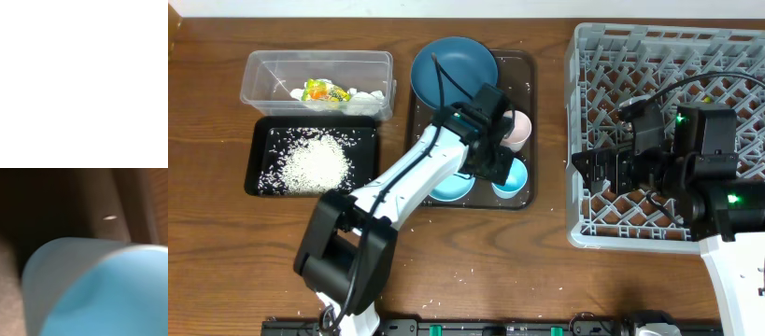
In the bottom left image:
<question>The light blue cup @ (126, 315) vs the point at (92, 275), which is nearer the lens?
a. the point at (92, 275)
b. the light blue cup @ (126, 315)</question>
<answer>b</answer>
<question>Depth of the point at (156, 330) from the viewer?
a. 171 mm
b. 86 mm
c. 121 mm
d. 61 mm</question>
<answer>c</answer>
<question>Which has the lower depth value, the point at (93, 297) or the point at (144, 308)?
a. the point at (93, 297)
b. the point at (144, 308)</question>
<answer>b</answer>
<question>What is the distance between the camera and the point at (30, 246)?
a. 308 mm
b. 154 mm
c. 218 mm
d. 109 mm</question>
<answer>b</answer>
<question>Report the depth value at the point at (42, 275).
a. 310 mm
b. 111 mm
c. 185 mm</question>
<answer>b</answer>
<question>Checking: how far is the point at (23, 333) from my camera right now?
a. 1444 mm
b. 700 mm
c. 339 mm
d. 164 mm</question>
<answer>d</answer>
